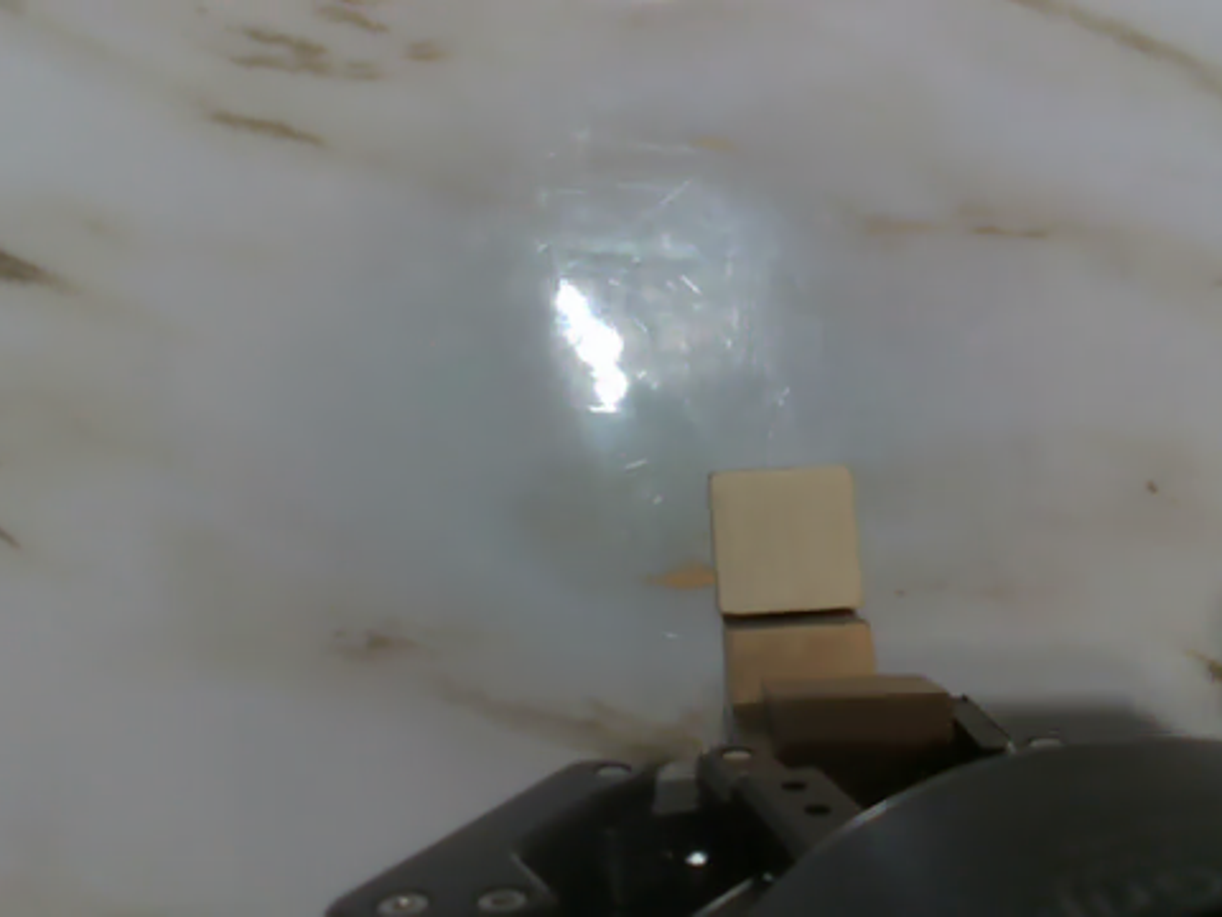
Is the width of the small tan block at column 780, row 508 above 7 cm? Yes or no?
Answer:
No
